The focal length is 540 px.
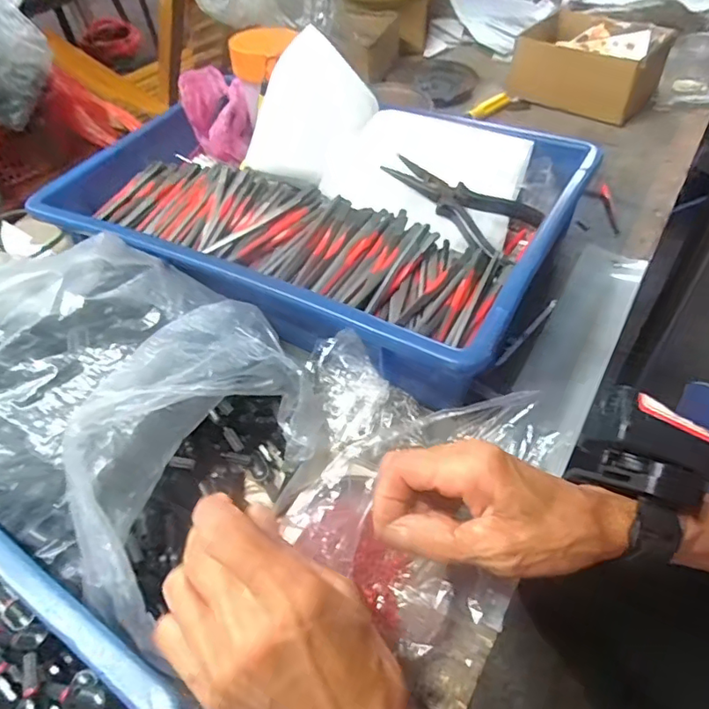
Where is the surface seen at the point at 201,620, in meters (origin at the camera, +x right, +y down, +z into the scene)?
(-0.060, 0.103, 0.209)

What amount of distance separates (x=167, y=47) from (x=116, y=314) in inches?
32.23

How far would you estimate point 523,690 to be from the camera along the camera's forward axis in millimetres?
806

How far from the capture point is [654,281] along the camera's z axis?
1.144 meters

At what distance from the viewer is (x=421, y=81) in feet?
2.342

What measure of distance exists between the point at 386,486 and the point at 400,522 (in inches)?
0.72

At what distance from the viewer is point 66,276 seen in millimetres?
310

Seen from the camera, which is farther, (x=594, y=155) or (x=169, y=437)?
(x=594, y=155)

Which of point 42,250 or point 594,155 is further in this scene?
point 42,250

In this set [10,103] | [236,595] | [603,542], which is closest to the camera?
[236,595]

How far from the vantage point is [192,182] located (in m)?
0.495

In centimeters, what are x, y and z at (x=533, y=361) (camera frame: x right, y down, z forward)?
(13.3, 0.6, 39.9)

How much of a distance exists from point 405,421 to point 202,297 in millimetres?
168

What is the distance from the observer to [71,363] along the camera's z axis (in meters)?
0.315

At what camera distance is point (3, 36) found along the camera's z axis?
2.248 feet

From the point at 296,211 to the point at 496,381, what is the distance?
0.211 meters

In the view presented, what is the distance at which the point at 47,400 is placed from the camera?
0.304 metres

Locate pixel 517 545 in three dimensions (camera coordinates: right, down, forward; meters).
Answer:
(0.073, 0.086, 0.242)

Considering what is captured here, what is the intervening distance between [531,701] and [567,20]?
939 millimetres

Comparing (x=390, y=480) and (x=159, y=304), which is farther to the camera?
(x=159, y=304)

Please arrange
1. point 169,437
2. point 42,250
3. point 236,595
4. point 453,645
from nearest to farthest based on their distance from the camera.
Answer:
1. point 236,595
2. point 453,645
3. point 169,437
4. point 42,250

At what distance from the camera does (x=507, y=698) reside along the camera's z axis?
0.802m

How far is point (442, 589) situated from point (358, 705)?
0.102m
